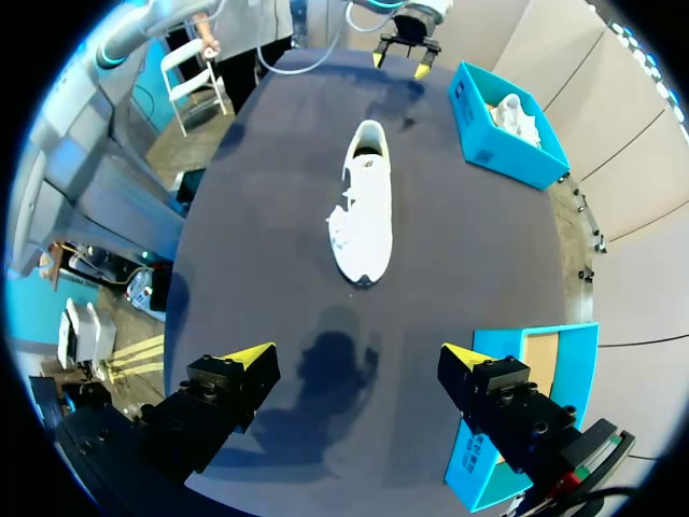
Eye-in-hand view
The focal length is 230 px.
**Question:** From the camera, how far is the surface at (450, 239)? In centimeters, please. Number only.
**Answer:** 43.6

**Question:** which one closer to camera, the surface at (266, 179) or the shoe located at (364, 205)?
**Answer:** shoe located at (364, 205)

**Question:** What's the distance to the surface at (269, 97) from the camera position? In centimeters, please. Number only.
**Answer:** 50.8

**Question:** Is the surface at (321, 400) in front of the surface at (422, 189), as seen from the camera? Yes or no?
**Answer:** yes

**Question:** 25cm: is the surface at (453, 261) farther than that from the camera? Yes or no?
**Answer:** yes

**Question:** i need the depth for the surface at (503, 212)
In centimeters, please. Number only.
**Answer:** 46.6

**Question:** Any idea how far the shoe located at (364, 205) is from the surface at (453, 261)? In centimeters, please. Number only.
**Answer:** 21.2

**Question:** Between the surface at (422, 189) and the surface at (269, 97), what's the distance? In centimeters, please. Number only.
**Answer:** 53.5

